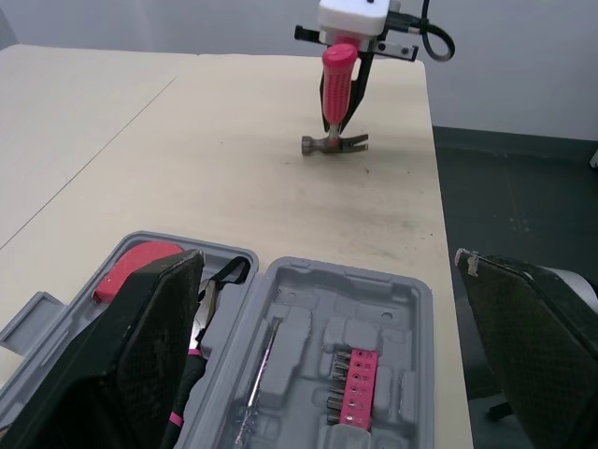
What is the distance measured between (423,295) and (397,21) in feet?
0.701

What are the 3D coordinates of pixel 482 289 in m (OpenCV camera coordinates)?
(0.044, 0.015, 0.089)

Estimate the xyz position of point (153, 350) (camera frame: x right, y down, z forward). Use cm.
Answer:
(-2.7, 2.3, 6.7)

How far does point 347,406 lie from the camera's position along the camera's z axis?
204 mm

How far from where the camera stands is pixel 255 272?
10.82 inches

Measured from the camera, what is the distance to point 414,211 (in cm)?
34.4

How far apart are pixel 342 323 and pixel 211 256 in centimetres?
11.6

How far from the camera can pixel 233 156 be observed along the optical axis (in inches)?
16.17

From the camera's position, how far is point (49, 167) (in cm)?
40.9

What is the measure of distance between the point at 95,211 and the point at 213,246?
14.6 cm

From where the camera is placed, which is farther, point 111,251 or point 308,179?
point 308,179

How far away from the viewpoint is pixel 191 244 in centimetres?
29.6

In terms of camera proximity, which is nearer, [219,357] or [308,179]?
[219,357]

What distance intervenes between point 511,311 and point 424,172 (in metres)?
0.329

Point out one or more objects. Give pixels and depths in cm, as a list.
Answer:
- hammer [335, 88]: 29.5 cm

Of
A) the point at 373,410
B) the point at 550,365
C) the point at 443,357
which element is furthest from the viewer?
the point at 443,357

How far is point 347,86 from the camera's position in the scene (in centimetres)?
29.7

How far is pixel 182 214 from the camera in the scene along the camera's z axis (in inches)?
13.54
